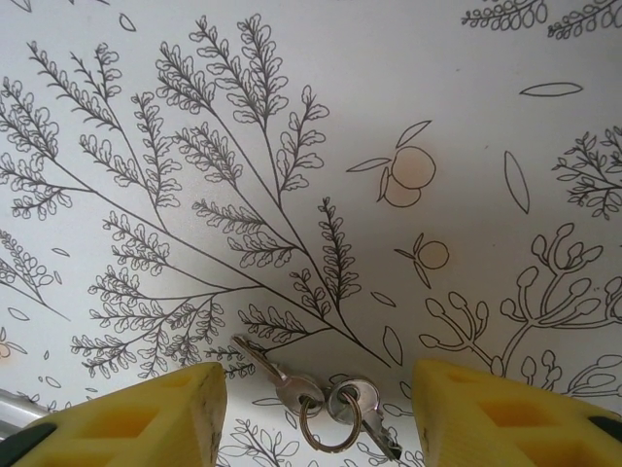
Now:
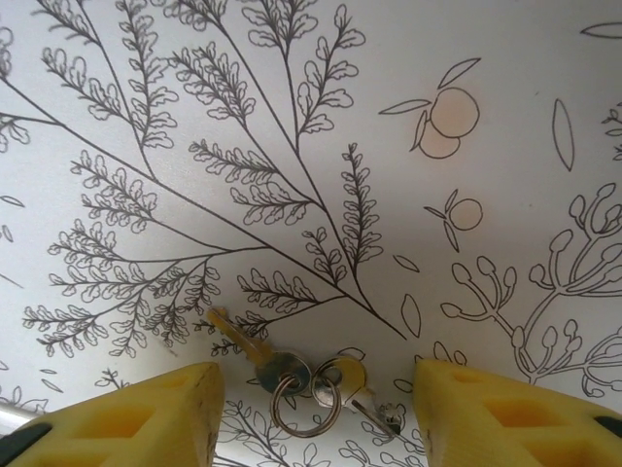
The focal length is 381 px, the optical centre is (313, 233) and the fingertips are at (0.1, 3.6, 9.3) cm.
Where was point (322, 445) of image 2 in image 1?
[322, 462]
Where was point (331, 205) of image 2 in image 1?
[312, 250]
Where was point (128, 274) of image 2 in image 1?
[150, 310]
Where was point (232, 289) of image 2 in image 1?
[235, 322]
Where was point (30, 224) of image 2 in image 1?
[74, 269]
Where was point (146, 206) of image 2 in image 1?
[161, 254]
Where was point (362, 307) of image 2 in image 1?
[348, 338]
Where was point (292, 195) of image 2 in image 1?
[278, 242]
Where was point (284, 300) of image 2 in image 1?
[278, 331]
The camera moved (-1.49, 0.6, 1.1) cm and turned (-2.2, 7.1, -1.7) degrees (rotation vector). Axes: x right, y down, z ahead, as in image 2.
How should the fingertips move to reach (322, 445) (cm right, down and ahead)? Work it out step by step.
Match in image 1: (322, 462)
Lens distortion: small
With the camera's turn undone = (322, 462) rotated by (2.2, -7.1, 1.7) degrees = (268, 443)
Shift in x = 268 - 322 = -54 px
Pixels from centre = 268 - 313 = -45 px
Depth = (focal length · move right - pixels from centre · move ahead) / shift = (381 · (-1.49) - (-45) · 1.1) / (-54) = (-567.69 - (-49.5)) / (-54) = -518.19 / (-54) = 9.6 cm
Right of the camera = (x - centre x) · depth / focal length = (322 - 313) · 9.6 / 381 = 0.2 cm
Down from the camera = (y - centre y) · depth / focal length = (445 - 233) · 9.6 / 381 = 5.3 cm
From the fingertips = (right, down, depth) - fingertips = (0.2, 5.3, 9.6) - (0.1, 3.6, 9.3) = (0.1, 1.7, 0.3) cm
If I closed now, would that point be between the fingertips? maybe
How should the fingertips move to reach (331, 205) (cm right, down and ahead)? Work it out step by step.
Match in image 1: (312, 250)
Lens distortion: small
With the camera's turn undone = (312, 250) rotated by (2.2, -7.1, 1.7) degrees = (264, 235)
Shift in x = 264 - 331 = -67 px
Pixels from centre = 264 - 313 = -49 px
Depth = (focal length · move right - pixels from centre · move ahead) / shift = (381 · (-1.49) - (-49) · 1.1) / (-67) = (-567.69 - (-53.9)) / (-67) = -513.79 / (-67) = 7.7 cm
Right of the camera = (x - centre x) · depth / focal length = (331 - 313) · 7.7 / 381 = 0.4 cm
Down from the camera = (y - centre y) · depth / focal length = (205 - 233) · 7.7 / 381 = -0.6 cm
From the fingertips = (right, down, depth) - fingertips = (0.4, -0.6, 7.7) - (0.1, 3.6, 9.3) = (0.3, -4.2, -1.6) cm
If I closed now, would that point be between the fingertips? no
